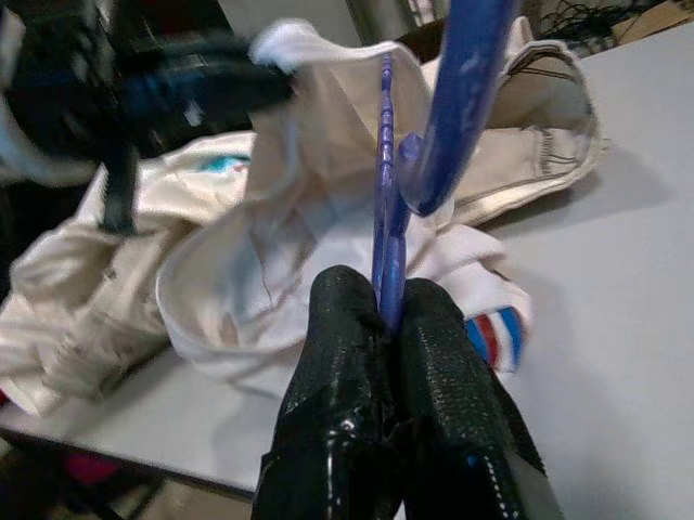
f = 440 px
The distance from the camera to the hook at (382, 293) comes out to 0.090 metres.
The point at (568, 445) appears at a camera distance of 0.190 metres.
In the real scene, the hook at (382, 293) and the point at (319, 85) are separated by 0.138 metres, point to point.
